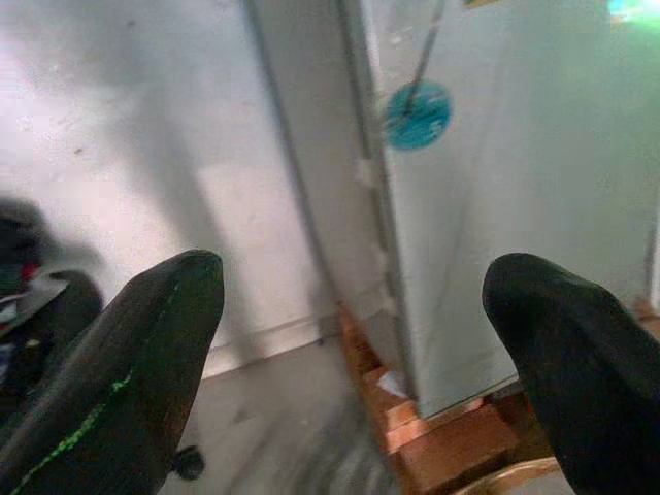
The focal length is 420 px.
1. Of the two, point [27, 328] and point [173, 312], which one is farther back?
Point [27, 328]
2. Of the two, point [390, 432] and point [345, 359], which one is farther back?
Point [345, 359]
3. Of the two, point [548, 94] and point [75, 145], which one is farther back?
Point [75, 145]
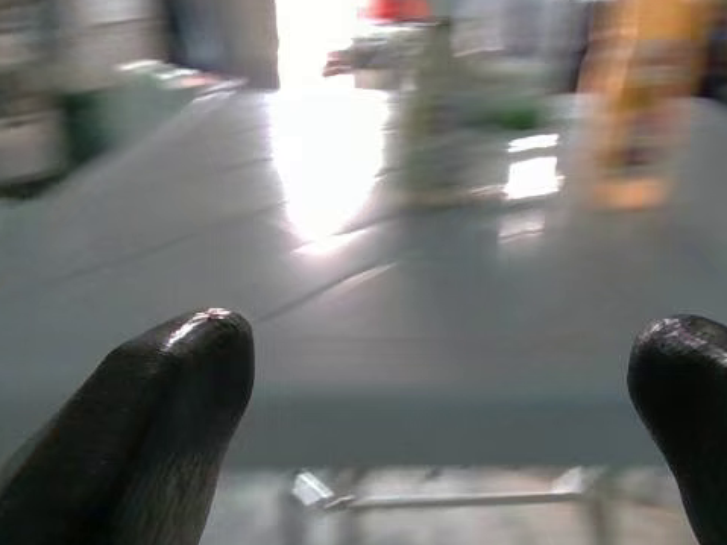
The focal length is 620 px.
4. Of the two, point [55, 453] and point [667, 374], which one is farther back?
Point [667, 374]
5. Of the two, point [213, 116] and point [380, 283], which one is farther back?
Point [213, 116]
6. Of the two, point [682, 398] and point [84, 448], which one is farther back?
Point [682, 398]
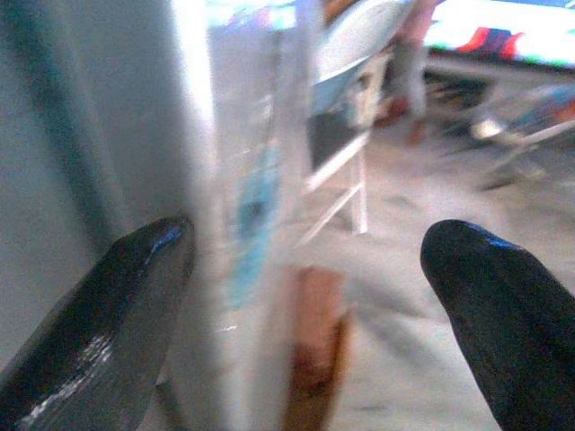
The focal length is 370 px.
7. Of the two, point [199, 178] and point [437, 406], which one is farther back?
Point [437, 406]
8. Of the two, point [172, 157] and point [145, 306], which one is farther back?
Point [172, 157]
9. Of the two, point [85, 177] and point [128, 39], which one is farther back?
Point [85, 177]
